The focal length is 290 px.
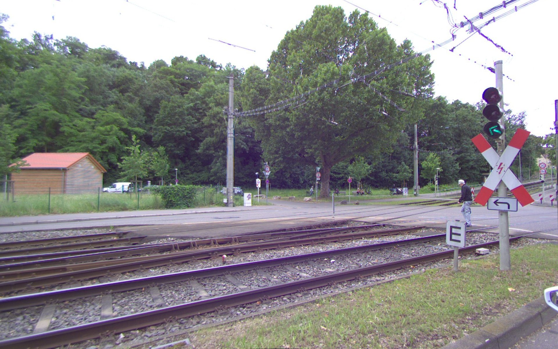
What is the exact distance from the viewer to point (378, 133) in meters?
36.8

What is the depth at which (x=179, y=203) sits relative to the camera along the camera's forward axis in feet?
71.5

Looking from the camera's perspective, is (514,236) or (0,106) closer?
(514,236)

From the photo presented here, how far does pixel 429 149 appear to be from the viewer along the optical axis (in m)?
61.0

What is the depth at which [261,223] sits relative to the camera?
1148 centimetres

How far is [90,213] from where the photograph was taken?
673 inches

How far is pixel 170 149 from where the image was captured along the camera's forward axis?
4963 cm

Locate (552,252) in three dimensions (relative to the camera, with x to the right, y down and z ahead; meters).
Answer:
(5.54, 1.50, 5.85)

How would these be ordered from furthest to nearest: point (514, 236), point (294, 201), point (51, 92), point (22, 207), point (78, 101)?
point (78, 101) > point (51, 92) > point (294, 201) > point (22, 207) > point (514, 236)

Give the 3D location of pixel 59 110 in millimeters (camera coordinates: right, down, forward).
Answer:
(-37937, -10962, 49056)

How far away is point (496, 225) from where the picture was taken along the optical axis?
35.1 ft

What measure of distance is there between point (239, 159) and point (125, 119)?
2205 cm

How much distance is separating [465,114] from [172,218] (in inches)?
2603

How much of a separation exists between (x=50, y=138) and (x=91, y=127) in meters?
7.74

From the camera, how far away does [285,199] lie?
32.7 metres

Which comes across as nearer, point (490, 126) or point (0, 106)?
point (0, 106)

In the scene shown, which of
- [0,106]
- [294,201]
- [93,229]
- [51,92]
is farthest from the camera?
[51,92]

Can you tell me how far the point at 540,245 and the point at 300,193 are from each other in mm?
33930

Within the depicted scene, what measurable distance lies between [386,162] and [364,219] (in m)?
49.6

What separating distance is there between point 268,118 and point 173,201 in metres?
15.3

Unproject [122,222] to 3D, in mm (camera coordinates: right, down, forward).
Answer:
(-6829, 1902, 12326)

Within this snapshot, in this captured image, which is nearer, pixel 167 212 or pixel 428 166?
pixel 167 212

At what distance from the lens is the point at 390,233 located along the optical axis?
10.4 m
